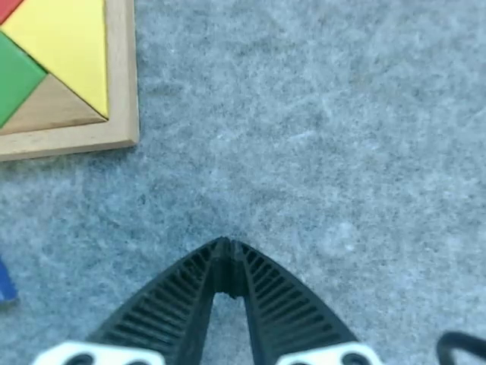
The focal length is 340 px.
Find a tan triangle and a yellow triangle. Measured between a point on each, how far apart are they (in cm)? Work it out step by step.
Tan triangle: pixel (53, 106), depth ≈ 14.5 cm
Yellow triangle: pixel (61, 32), depth ≈ 14.9 cm
Gap across the image ≈ 3.3 cm
Depth gap = 14.9 − 14.5 = 0.4 cm
Distance = √(gap across the image² + depth gap²) = √(3.3² + 0.4²) = 3.3 cm
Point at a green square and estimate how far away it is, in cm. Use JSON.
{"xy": [20, 75], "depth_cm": 14.7}
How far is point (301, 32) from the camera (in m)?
0.148
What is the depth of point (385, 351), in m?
0.126
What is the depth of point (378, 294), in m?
0.129
